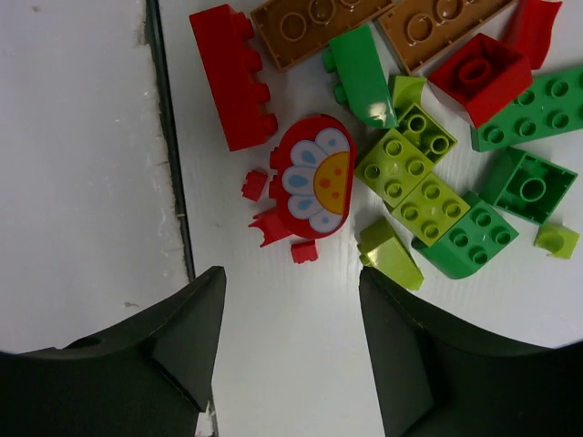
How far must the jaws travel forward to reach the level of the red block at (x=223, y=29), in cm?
9.0cm
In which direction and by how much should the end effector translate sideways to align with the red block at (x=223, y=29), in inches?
1.2in to the left
